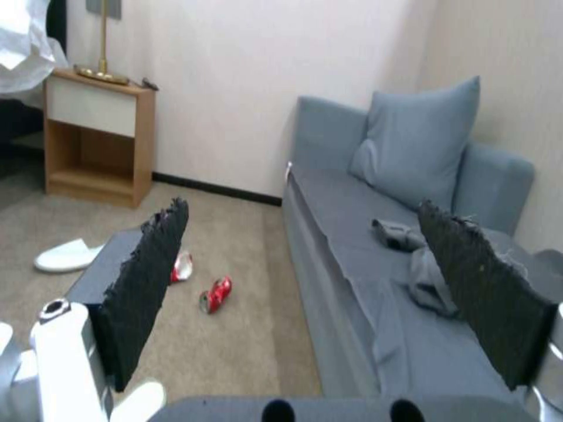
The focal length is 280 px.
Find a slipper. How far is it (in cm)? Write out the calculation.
Pixel: (73, 255)
Endpoints: (64, 244), (74, 270)
Size in pixels = √((74 − 64)² + (270 − 244)²) = 28 px
Real size ≈ 9.1 cm
Distance from the camera = focal length × real size / size in pixels = 280 × 9.1 / 28 = 91.0 cm
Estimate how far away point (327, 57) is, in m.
1.689
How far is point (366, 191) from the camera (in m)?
1.389
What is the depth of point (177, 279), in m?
1.023
